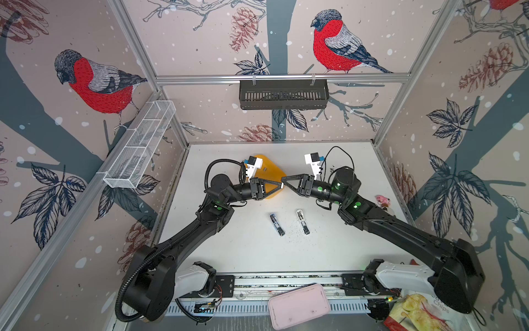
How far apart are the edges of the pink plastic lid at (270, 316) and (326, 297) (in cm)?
20.0
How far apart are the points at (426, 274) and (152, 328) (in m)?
1.25
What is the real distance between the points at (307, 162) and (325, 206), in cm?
15.0
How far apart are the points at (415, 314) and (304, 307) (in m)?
0.36
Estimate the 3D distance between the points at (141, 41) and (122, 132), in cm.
39.1
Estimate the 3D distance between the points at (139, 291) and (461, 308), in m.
0.66
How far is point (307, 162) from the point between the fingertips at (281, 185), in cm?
11.3
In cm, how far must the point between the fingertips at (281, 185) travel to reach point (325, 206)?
15.4
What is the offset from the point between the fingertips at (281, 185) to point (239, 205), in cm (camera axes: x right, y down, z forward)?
-14.0, 6.7, -0.6
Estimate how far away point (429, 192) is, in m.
0.84
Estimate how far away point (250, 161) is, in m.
0.68
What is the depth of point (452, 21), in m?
0.75
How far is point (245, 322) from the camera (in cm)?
68.1
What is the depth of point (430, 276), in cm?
48.3
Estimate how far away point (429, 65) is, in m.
0.86
